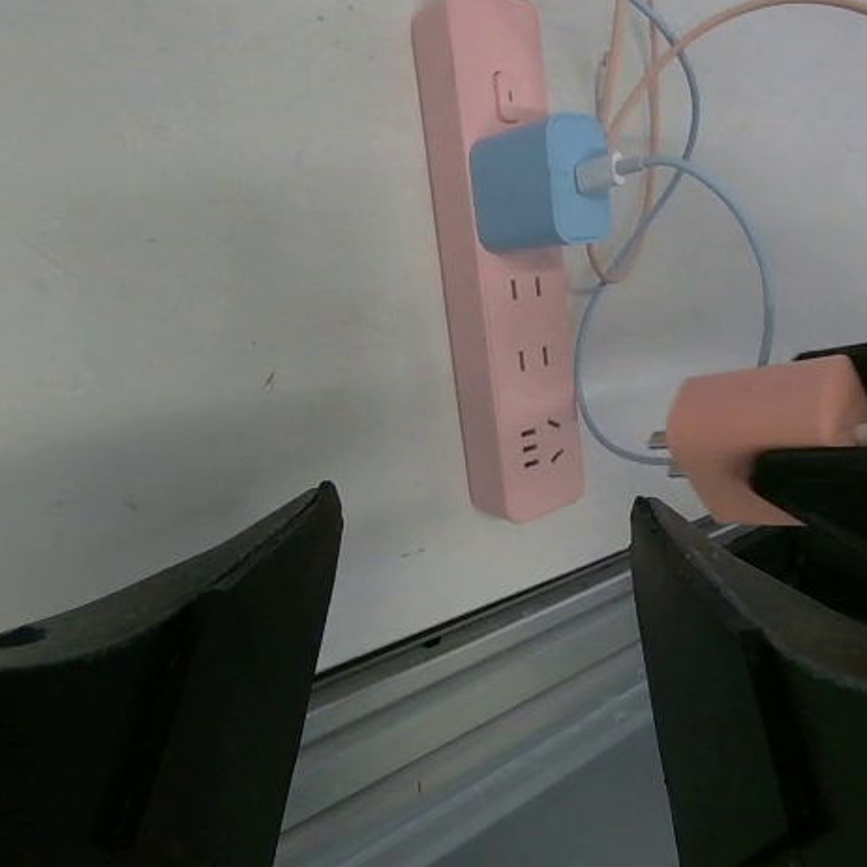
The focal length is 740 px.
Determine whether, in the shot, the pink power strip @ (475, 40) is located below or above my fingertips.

above

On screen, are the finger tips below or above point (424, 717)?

above

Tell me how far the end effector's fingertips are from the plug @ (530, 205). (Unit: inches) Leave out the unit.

5.3

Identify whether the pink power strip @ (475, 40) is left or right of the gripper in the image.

left

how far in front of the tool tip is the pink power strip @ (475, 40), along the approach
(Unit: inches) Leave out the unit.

7.5

